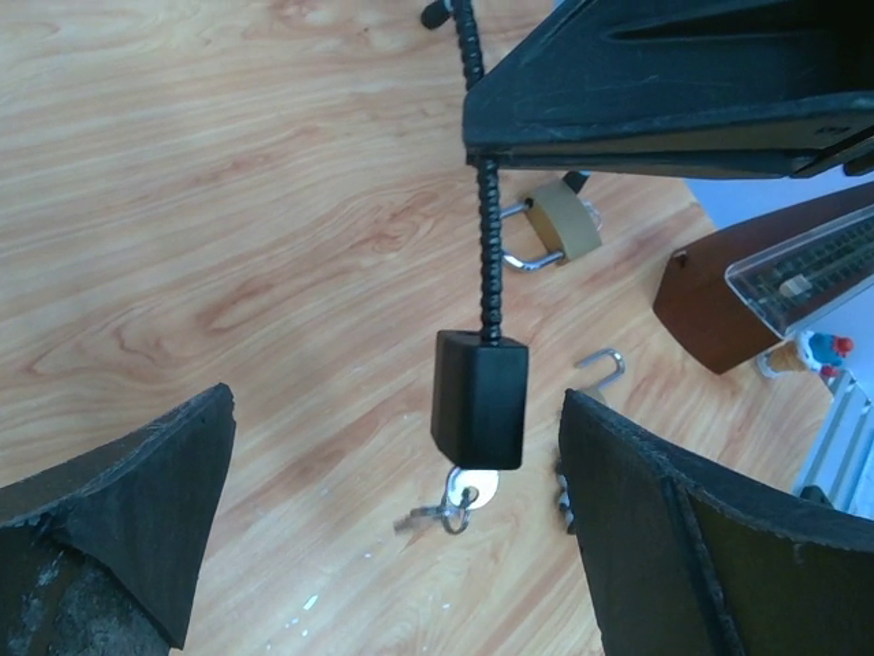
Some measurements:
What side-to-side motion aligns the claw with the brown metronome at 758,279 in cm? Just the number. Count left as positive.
-28.9

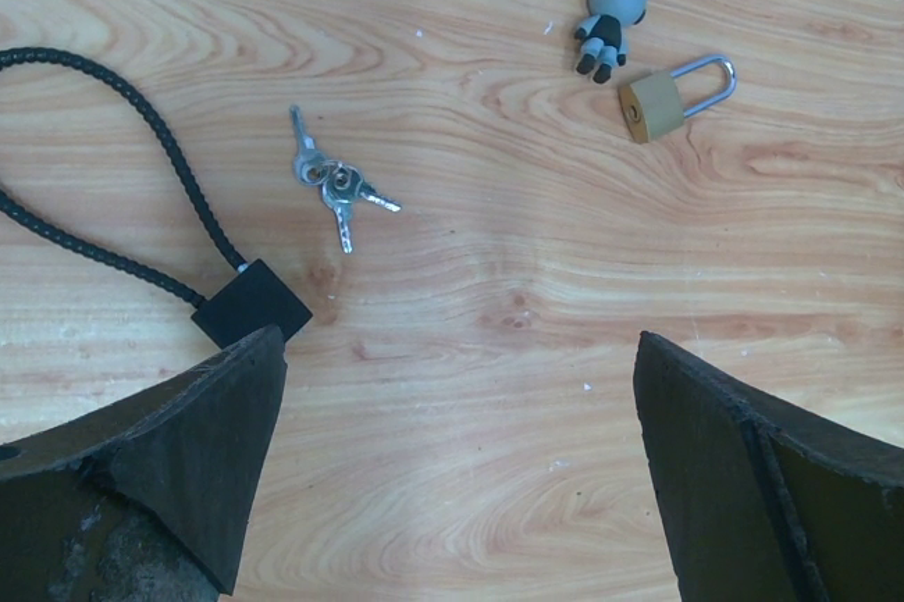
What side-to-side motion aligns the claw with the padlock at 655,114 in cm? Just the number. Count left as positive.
-9.4

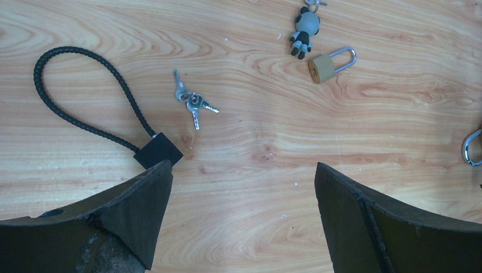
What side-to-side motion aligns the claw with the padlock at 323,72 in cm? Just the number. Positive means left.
-9.4

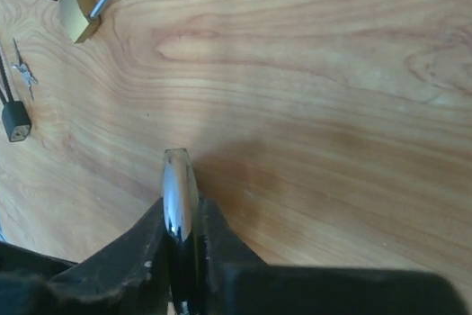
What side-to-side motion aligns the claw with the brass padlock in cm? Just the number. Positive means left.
+6.3

